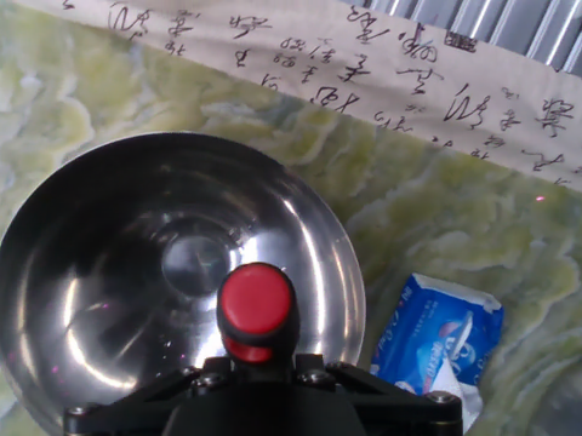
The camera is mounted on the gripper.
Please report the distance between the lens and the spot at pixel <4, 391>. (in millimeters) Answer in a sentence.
Looking through the camera, the spot at pixel <4, 391> is about 545 millimeters away.
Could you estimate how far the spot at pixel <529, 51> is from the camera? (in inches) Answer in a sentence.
The z-distance from the camera to the spot at pixel <529, 51> is 20.8 inches.
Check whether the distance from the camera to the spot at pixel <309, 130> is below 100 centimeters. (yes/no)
Yes.
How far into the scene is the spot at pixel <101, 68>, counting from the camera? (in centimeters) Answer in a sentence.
The spot at pixel <101, 68> is at a depth of 48.5 centimeters.
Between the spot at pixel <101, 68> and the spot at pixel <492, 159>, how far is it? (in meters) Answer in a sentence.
In the real scene, the spot at pixel <492, 159> and the spot at pixel <101, 68> are separated by 0.383 meters, point to point.
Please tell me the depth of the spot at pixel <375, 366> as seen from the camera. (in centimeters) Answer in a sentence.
Measured from the camera, the spot at pixel <375, 366> is 56.6 centimeters away.
